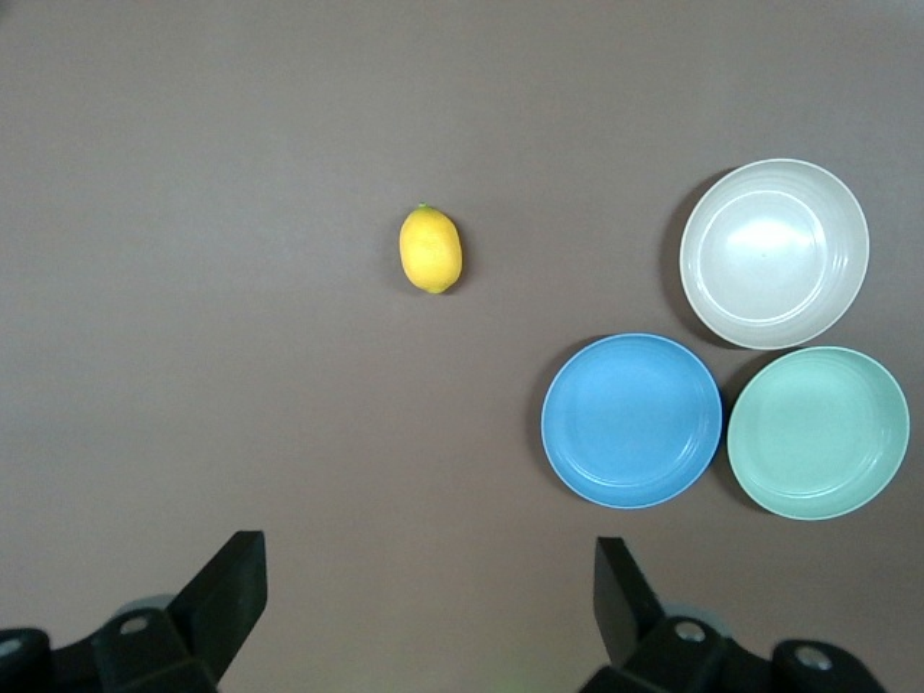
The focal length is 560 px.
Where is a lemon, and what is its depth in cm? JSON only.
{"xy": [430, 249], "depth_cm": 55.2}
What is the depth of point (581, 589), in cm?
66.6
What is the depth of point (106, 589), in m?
0.68
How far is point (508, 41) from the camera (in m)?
0.58
